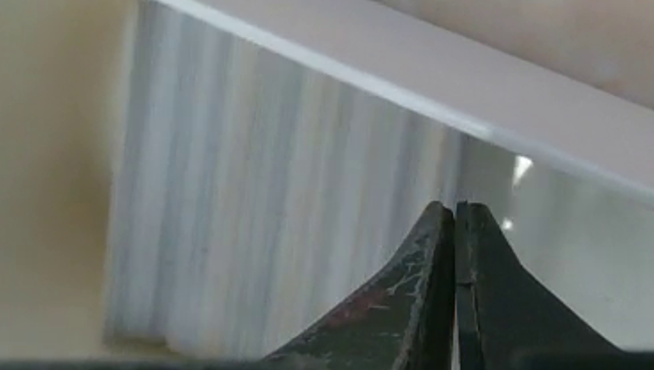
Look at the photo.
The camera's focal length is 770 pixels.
- Which of these two is further from the camera: the point at (x=39, y=221), the point at (x=377, y=326)?
- The point at (x=39, y=221)
- Is it the case that the point at (x=461, y=105) is closer to the camera than the point at (x=192, y=226)?
- Yes
- Along the viewing direction, how far away is the point at (x=578, y=198)?
- 0.193 m
- How far is the point at (x=461, y=105) to the point at (x=377, y=326)?
- 0.050 m
